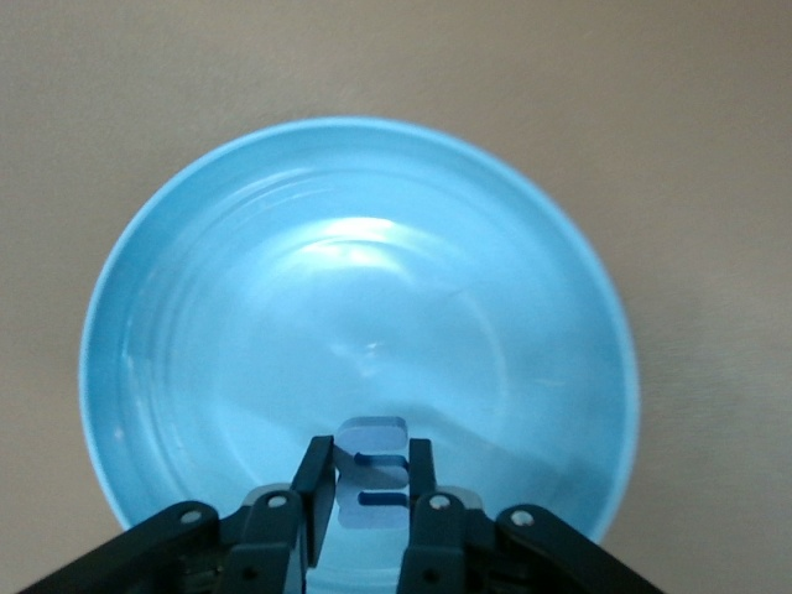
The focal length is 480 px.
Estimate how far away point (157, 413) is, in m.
0.191
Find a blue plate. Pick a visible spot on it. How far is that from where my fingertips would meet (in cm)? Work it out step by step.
Where the fingertips would meet: pixel (369, 483), depth ~ 16.4 cm
Blue plate: pixel (331, 271), depth ~ 18.4 cm
Forward = object depth - fingertip depth = 18.4 - 16.4 = 2.0 cm
Right of the fingertips ~ -1.6 cm
Down from the fingertips ~ -7.4 cm
Distance = sqrt(forward**2 + right**2 + down**2) = sqrt(2.0**2 + (-1.6)**2 + (-7.4)**2) = 7.8 cm
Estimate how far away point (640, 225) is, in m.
0.177
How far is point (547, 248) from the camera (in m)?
0.163
